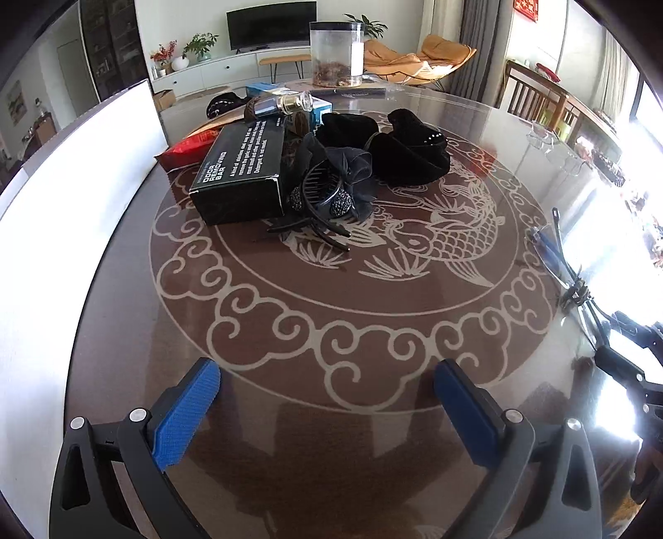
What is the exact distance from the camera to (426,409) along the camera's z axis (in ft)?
0.339

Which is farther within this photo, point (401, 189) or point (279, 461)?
point (401, 189)

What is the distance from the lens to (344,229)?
0.505 feet

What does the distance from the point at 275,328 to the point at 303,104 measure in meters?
0.181

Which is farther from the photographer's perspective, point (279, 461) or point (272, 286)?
point (272, 286)

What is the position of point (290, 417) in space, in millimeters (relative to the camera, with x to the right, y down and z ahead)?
(-15, 58, 103)

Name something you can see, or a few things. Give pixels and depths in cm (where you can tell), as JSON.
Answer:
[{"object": "white board", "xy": [78, 199]}, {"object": "black box", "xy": [243, 176], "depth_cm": 13.5}, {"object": "black hair clip", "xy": [331, 194], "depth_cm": 14.5}, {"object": "clear jar", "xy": [337, 54]}, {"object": "small bottle", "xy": [292, 101], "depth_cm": 17.0}]

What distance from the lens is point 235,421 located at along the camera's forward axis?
0.330 ft

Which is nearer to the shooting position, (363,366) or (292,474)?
(292,474)

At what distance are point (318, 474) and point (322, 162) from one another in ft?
0.576

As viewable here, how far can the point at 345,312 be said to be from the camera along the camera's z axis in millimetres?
129

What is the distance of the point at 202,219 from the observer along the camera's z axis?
0.543 feet

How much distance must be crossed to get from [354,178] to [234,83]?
9.135 feet

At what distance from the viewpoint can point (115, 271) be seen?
14.4cm

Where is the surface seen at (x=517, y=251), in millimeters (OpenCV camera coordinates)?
(147, -27, 153)

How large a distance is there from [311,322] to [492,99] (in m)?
2.605

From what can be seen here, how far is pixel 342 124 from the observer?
17.6 cm

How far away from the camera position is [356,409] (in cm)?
10.5
